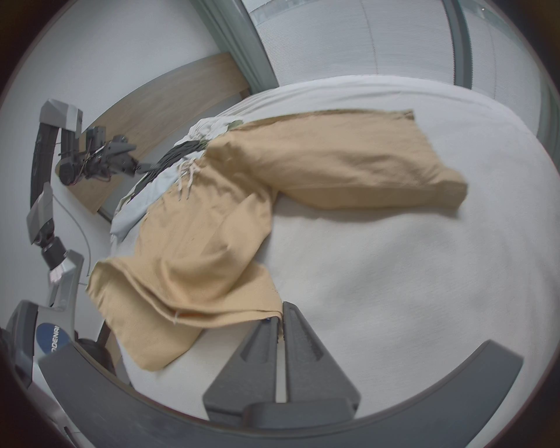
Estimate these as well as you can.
Tell me how far into the scene the spot at (414, 198) sits, measured from the camera.
Options: 9.3 centimetres | 4.5 centimetres
=> 9.3 centimetres
what depth is the spot at (300, 217) at
Options: 21.7 centimetres | 14.3 centimetres
=> 14.3 centimetres
The spot at (319, 124) to the spot at (300, 217), how far?
Options: 5.0 centimetres | 10.0 centimetres | 20.2 centimetres
=> 20.2 centimetres
